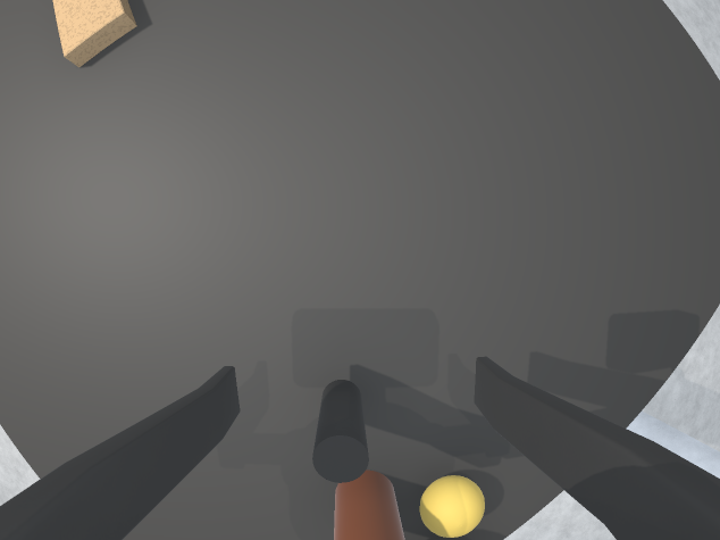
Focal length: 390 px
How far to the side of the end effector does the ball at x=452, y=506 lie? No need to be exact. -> 5 centimeters right or so.
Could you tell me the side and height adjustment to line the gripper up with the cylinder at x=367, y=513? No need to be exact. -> Roughly 1 centimeter right and 8 centimeters down.
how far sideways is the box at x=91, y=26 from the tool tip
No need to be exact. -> That's 18 centimeters left.
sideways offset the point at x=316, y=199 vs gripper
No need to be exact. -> For the point at x=316, y=199: 2 centimeters left.
